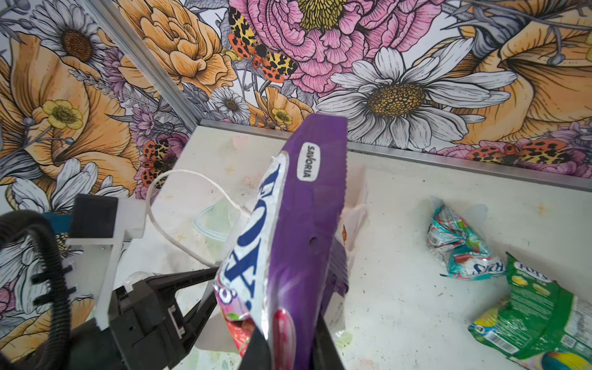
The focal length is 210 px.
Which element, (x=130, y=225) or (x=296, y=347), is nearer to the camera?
(x=296, y=347)

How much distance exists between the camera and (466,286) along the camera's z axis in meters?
0.38

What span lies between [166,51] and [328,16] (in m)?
0.43

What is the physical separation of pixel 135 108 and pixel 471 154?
0.86 m

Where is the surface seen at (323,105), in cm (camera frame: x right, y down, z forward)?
(8.0, -20.3, 49.5)

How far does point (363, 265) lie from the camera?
1.409ft

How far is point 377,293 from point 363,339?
0.08 meters

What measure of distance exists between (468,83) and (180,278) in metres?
0.49

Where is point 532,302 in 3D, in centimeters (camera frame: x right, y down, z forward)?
(36.0, 14.6, 30.6)

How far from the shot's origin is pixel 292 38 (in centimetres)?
38.5

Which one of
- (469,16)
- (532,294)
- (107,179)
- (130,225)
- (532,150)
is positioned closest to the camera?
(130,225)

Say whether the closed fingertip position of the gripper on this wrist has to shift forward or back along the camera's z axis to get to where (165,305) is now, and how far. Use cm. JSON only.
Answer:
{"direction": "forward", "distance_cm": 7.5}

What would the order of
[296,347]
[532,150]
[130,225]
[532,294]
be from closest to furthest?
[296,347] → [130,225] → [532,294] → [532,150]

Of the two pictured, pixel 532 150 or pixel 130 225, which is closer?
pixel 130 225

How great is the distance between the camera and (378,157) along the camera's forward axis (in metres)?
0.52

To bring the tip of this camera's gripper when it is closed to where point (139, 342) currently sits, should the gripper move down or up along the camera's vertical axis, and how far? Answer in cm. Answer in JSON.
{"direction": "down", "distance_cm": 4.5}

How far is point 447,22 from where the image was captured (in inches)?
11.35

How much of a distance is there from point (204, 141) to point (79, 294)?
1.916 feet

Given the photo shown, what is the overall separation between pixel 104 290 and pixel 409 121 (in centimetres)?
54.1

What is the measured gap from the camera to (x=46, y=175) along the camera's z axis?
44.7cm

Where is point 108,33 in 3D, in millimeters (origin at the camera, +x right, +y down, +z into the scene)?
(-425, -358, 488)

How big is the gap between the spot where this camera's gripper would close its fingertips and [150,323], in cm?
12.0

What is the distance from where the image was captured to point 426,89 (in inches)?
14.81

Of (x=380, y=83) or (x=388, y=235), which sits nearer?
(x=380, y=83)

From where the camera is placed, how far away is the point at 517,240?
0.39 meters

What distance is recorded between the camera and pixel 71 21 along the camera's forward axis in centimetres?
43.3

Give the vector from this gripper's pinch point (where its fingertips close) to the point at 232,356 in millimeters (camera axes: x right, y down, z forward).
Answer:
(-116, 252, 325)
